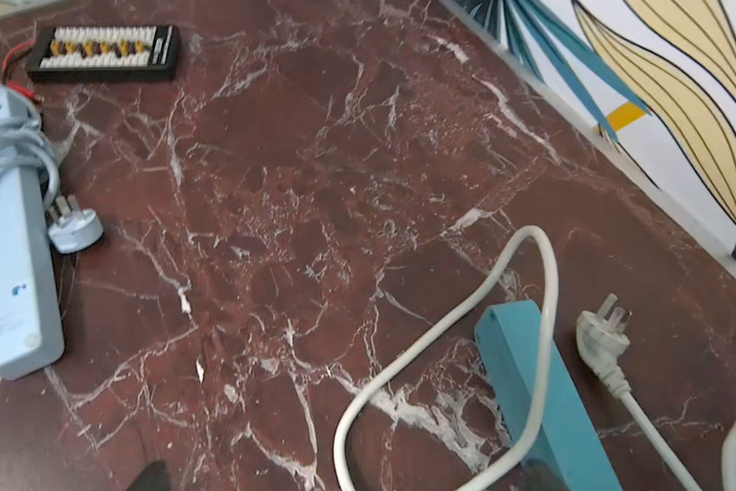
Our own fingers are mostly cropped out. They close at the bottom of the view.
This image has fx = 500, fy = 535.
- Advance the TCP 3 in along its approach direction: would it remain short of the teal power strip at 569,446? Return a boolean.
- true
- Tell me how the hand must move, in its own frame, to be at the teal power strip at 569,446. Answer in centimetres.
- 13.1 cm right, then 16.1 cm down, then 13.9 cm forward
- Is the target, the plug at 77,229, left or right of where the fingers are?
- left
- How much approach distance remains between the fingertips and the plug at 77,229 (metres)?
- 0.271 m
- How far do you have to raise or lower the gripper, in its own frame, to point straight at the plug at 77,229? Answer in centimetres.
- 10.4 cm down
